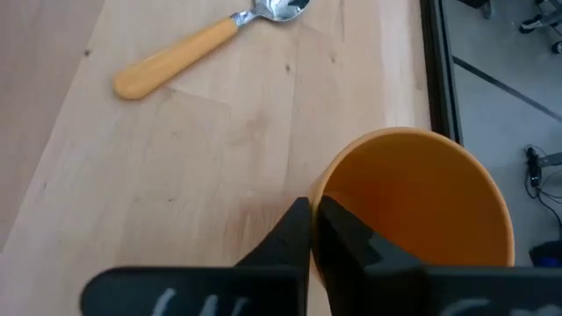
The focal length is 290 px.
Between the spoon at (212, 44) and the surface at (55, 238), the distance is 14.1cm.
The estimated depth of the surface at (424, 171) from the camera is 12.7cm.
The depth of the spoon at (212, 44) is 19.0cm.
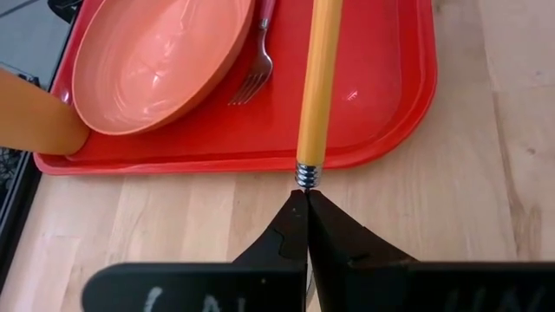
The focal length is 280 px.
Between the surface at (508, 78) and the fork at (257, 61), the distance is 19.3cm.
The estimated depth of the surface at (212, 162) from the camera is 23.2cm.
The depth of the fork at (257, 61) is 26.5cm.
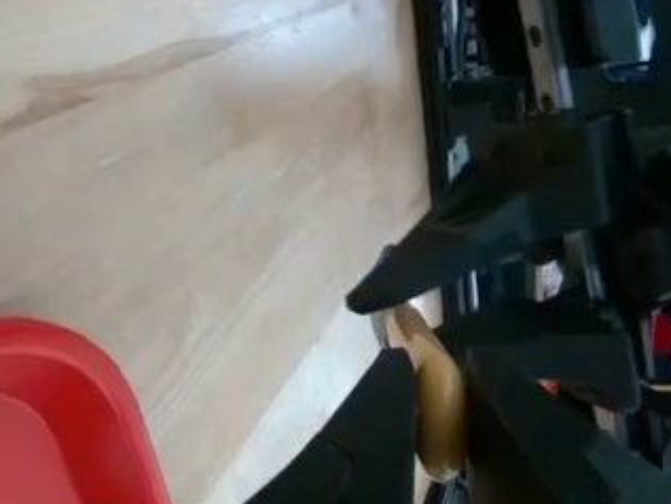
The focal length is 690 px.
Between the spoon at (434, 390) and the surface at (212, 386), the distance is 23.3cm.
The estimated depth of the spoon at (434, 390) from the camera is 9.6cm.
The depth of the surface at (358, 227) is 48.5cm.
